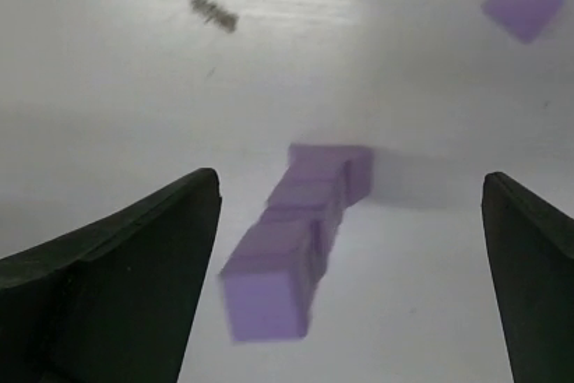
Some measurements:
Q: In image coordinates, is the lilac cube located at <312, 162> located right or left of the block located at <523, 4>?
A: left
Q: I need the image direction: is the lilac cube located at <312, 162> up or down from the block located at <523, 4> in this shot?
A: down
